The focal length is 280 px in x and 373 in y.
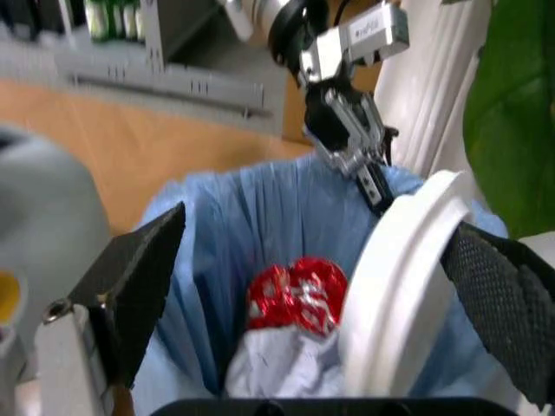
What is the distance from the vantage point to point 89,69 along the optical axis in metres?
1.084

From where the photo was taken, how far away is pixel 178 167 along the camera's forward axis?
2.885ft

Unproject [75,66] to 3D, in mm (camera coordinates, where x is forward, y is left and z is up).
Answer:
(1085, 782, 427)

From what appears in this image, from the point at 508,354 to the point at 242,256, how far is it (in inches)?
8.82

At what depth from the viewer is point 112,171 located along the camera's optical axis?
83.6 cm

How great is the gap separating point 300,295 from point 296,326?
0.90 inches

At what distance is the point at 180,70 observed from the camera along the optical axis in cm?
104.6

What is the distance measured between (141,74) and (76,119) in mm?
257

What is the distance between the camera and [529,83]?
23.7cm

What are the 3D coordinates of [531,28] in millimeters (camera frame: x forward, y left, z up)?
(239, -224, 119)

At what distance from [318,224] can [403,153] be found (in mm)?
546

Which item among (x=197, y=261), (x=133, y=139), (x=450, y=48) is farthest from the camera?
(x=133, y=139)

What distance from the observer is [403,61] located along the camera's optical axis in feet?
2.384

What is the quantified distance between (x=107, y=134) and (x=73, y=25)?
1.819ft

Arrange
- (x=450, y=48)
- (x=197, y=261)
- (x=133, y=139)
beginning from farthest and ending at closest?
(x=133, y=139)
(x=450, y=48)
(x=197, y=261)

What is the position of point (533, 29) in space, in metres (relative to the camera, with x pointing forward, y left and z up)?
(0.238, -0.225, 0.118)

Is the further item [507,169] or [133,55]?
[133,55]

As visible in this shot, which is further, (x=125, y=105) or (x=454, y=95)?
(x=125, y=105)

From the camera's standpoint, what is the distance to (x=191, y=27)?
1.226m

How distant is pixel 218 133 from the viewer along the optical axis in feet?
3.306

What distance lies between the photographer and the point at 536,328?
0.230 feet

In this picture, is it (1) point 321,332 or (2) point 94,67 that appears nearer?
(1) point 321,332

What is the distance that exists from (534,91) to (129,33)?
4.262ft
